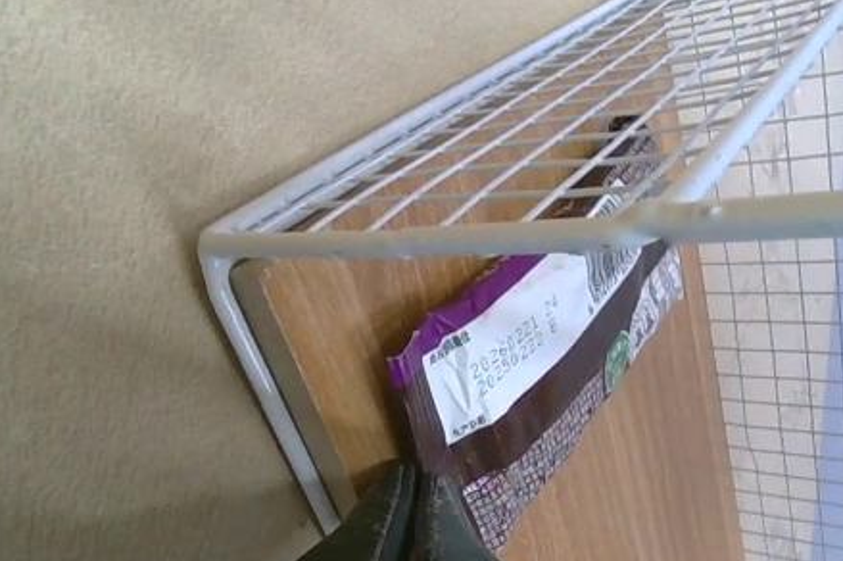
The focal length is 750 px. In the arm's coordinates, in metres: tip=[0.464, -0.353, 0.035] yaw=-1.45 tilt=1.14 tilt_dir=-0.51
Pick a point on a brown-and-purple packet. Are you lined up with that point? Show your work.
Brown-and-purple packet: pixel (542, 381)
Going straight down, the gripper lands at: (348, 480)
Offset right in the image ≈ 0.030 m
Offset up in the image ≈ 0.022 m
Image right, in the arm's axes = (cos(yaw), sin(yaw)) = (cos(-1.45), sin(-1.45)) = (0.121, -0.993)
Image up, in the arm's axes = (-sin(yaw), cos(yaw)) = (0.993, 0.121)
Move = offset right × image right + offset up × image up = 0.030 × (0.121, -0.993) + 0.022 × (0.993, 0.121) = (0.025, -0.027) m
Goal = tip + move = (0.464, -0.353) + (0.025, -0.027) = (0.489, -0.380) m
Length of the move = √(0.025² + (-0.027)²) = 0.037 m
Lined up (within 0.02 m)? 0.037 ≥ 0.02, so no
